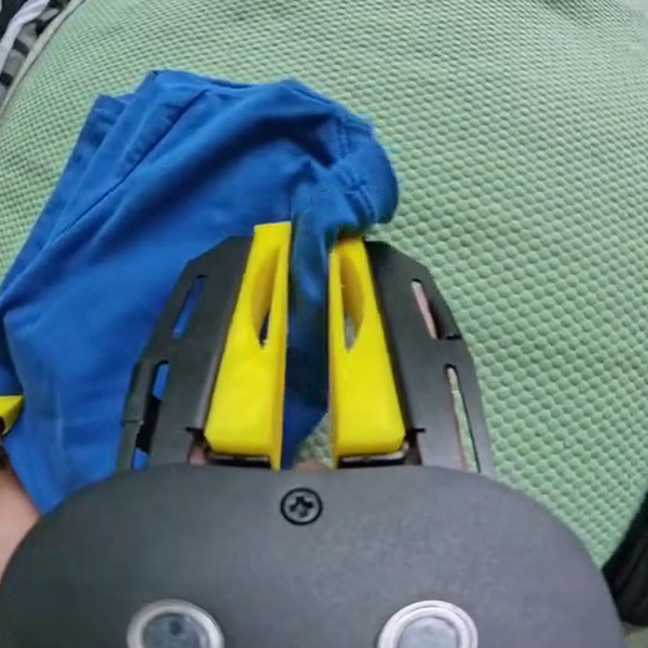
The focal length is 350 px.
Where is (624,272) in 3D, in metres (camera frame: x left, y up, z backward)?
(-0.175, 0.019, -0.158)

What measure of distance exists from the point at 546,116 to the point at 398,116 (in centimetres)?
10.0

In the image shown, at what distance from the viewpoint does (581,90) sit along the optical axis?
0.547 ft

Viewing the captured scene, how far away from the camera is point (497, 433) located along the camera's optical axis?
0.543 ft

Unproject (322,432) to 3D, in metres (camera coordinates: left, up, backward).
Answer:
(0.000, -0.053, -0.171)

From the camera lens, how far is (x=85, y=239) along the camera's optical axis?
17.3cm

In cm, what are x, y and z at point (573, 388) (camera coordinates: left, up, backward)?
(-13.2, -4.1, -16.1)

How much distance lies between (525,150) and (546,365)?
12.5 cm

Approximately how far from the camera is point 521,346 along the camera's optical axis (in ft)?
0.549

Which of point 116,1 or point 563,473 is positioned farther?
point 116,1

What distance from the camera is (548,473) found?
0.521 ft

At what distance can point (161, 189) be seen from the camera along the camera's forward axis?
165 millimetres

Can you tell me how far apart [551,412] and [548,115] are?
179mm

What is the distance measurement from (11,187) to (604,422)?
0.453m

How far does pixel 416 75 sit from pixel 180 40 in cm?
19.0

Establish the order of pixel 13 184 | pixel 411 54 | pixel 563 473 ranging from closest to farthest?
pixel 563 473, pixel 411 54, pixel 13 184

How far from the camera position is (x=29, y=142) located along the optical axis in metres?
0.207

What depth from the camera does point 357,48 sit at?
18.6cm

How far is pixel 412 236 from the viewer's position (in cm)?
17.8

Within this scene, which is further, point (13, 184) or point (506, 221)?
point (13, 184)

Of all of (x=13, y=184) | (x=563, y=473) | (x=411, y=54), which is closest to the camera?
(x=563, y=473)

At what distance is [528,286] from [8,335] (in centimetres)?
31.5

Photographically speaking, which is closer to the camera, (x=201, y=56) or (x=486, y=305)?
(x=486, y=305)
